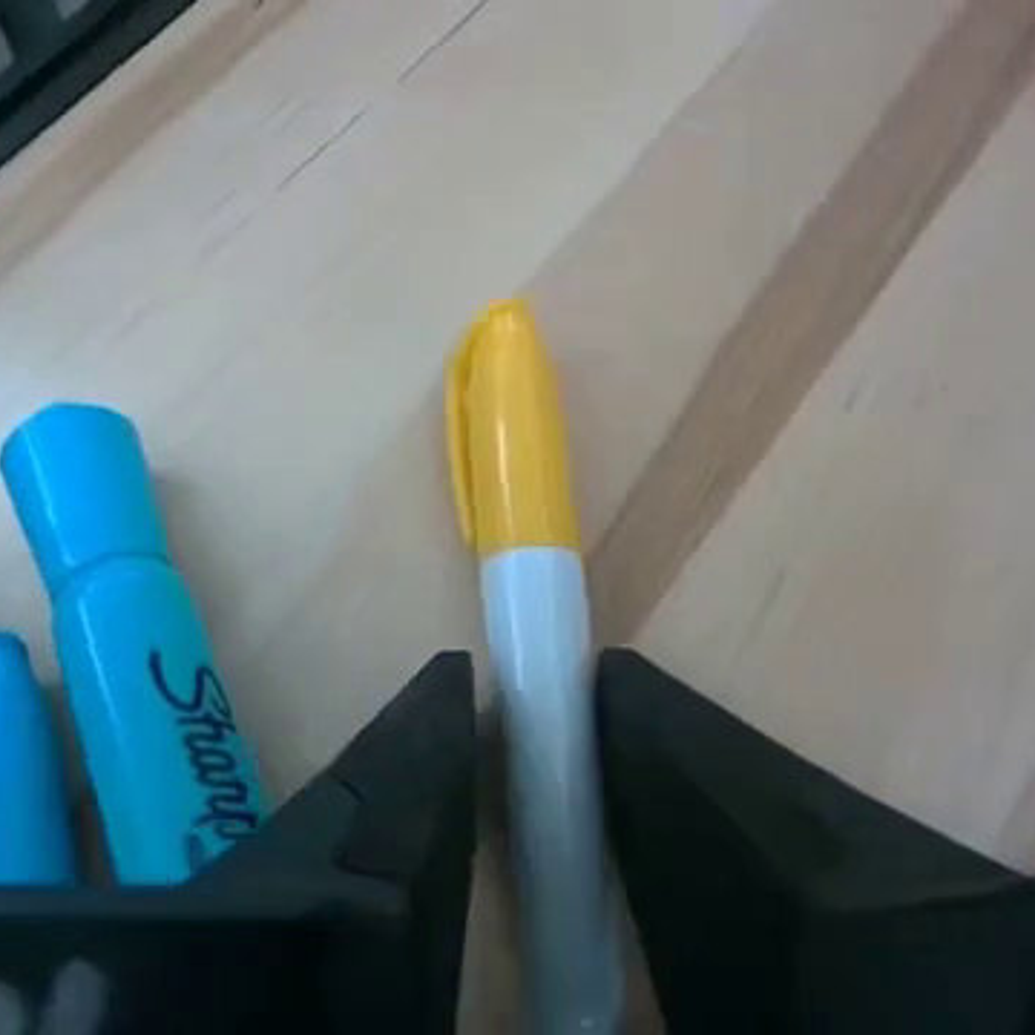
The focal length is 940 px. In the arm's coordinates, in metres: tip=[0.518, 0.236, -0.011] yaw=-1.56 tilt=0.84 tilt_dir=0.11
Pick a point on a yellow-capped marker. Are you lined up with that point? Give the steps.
Yellow-capped marker: pixel (516, 547)
Spot straight below the gripper: (539, 683)
Offset right in the picture: about -0.002 m
Offset up in the picture: about 0.009 m
Picture right, in the arm's axes = (cos(yaw), sin(yaw)) = (cos(-1.56), sin(-1.56)) = (0.011, -1.000)
Picture up, in the arm's axes = (-sin(yaw), cos(yaw)) = (1.000, 0.011)
Move = offset right * picture right + offset up * picture up = -0.002 * (0.011, -1.000) + 0.009 * (1.000, 0.011) = (0.009, 0.002) m
Target = tip + move = (0.518, 0.236) + (0.009, 0.002) = (0.527, 0.238) m
Distance to move = sqrt(0.009^2 + 0.002^2) = 0.009 m
Lined up (within 0.02 m)? 0.009 < 0.02, so yes
